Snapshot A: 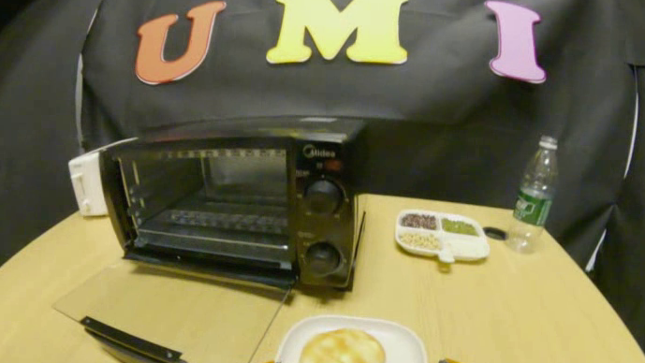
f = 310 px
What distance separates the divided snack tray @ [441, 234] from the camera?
About 47.1 cm.
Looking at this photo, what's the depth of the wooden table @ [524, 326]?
About 26.0 cm.
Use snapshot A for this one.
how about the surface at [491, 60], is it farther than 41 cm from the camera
Yep.
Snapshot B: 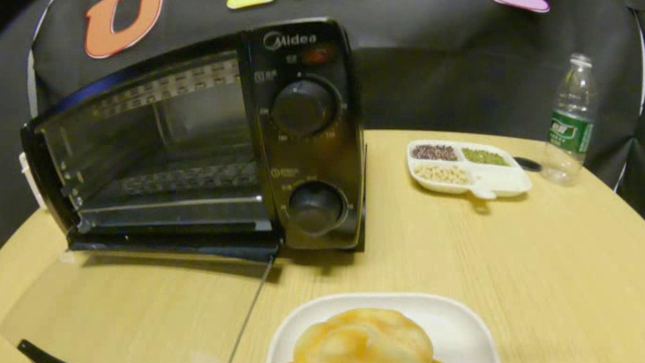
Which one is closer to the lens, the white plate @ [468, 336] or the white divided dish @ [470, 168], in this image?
The white plate.
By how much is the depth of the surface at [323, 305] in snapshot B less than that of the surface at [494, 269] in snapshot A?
19.2 cm.
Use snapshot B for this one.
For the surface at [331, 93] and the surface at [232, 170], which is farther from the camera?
The surface at [232, 170].
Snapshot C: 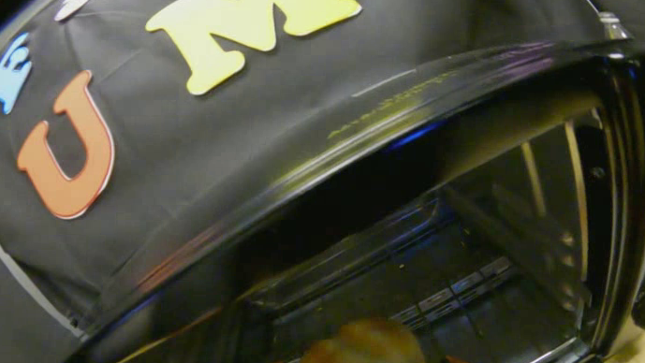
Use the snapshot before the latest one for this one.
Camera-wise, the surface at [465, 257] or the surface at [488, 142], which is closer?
The surface at [465, 257].
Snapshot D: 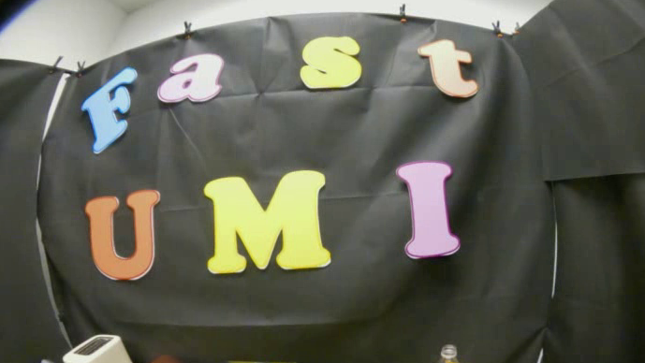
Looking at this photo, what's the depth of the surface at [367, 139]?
About 87.2 cm.
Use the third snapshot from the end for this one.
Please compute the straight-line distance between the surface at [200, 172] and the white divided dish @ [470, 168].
About 33.5 cm.
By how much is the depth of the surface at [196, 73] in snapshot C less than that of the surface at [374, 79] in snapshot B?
10.7 cm.
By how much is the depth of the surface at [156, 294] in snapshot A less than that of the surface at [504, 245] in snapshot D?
43.0 cm.
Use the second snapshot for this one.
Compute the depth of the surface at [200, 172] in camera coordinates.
About 32.6 cm.
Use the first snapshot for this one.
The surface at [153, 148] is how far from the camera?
About 33.7 cm.
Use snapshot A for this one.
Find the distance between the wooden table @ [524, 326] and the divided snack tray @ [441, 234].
About 23.4 cm.
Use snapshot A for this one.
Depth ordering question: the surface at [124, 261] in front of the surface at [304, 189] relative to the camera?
Nope.
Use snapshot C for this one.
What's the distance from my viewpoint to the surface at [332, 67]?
About 48.6 cm.
